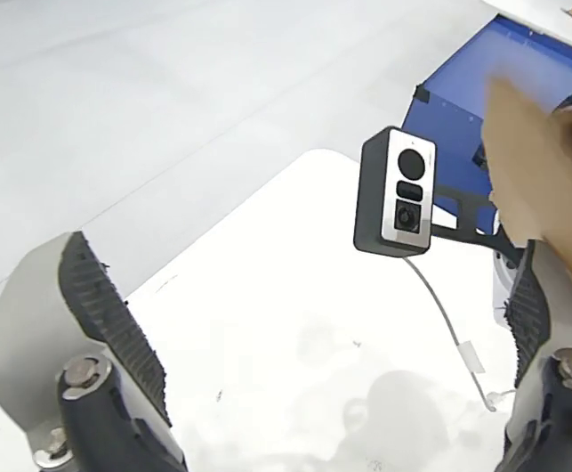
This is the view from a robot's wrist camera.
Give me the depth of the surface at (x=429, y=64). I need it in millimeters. 2673
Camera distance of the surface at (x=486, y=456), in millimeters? 413
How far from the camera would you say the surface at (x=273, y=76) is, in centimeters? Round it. 222
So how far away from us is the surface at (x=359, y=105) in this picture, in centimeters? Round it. 218
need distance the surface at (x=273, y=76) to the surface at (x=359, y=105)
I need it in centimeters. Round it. 47
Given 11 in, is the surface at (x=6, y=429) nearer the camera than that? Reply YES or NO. NO
